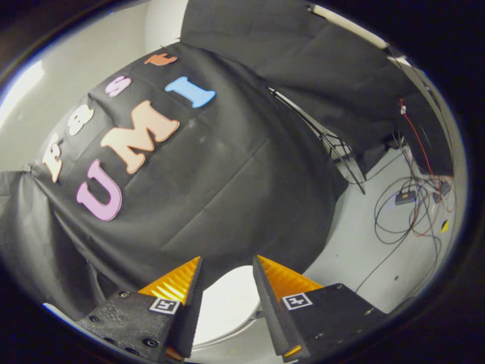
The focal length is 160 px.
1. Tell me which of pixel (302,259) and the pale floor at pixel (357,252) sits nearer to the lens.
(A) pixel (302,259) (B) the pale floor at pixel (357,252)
(B) the pale floor at pixel (357,252)
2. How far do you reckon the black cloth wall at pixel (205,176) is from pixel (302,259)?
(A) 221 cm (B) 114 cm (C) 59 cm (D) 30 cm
(C) 59 cm
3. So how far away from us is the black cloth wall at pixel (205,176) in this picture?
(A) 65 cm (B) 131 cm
(A) 65 cm
